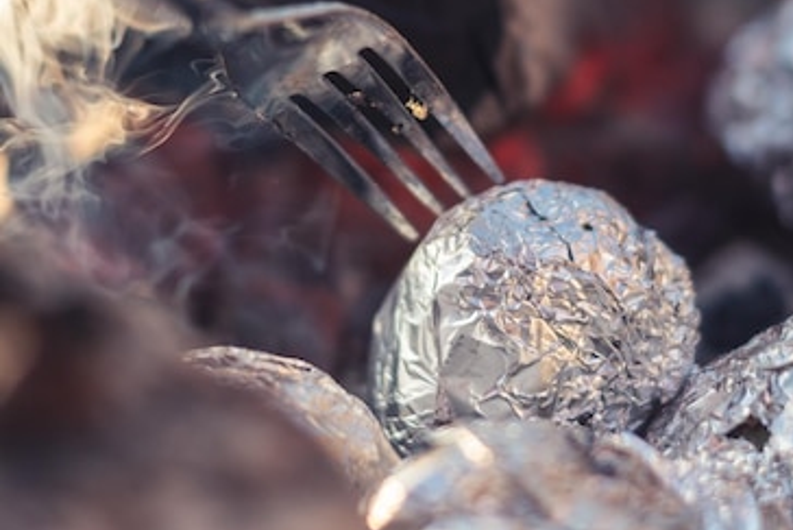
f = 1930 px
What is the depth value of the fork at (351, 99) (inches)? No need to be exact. 15 inches
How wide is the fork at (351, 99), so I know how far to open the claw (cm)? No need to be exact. 3 centimeters
